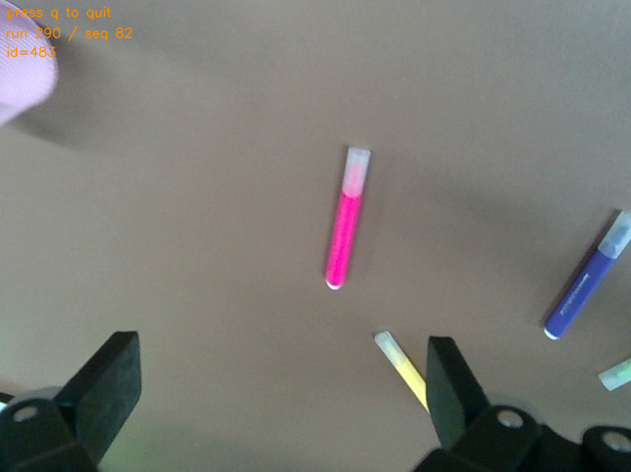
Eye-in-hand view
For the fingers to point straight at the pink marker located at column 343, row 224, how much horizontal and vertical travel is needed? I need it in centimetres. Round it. Right 3 cm, then up 1 cm
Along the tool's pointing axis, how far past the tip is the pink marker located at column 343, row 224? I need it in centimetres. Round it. 22 cm
